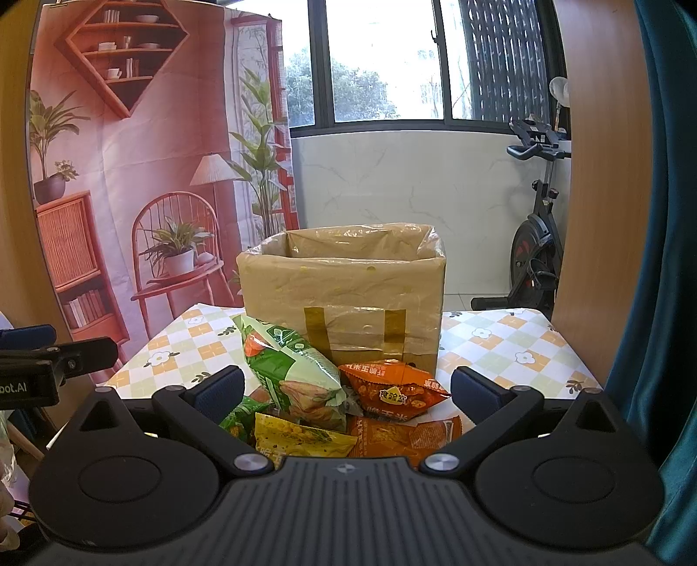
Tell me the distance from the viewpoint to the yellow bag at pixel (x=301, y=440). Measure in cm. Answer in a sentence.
In camera coordinates, the yellow bag at pixel (x=301, y=440) has a depth of 35.3 centimetres.

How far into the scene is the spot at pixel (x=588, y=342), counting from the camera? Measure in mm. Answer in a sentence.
The distance from the camera to the spot at pixel (x=588, y=342) is 496 millimetres.

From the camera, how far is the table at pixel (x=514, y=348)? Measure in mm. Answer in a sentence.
From the viewpoint of this photo, the table at pixel (x=514, y=348) is 562 millimetres away.

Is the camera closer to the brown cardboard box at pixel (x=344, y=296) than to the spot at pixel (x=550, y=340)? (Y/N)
Y

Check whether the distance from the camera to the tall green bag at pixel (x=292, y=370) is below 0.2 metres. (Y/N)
N

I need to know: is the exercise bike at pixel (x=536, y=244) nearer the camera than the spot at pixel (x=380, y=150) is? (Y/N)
Y

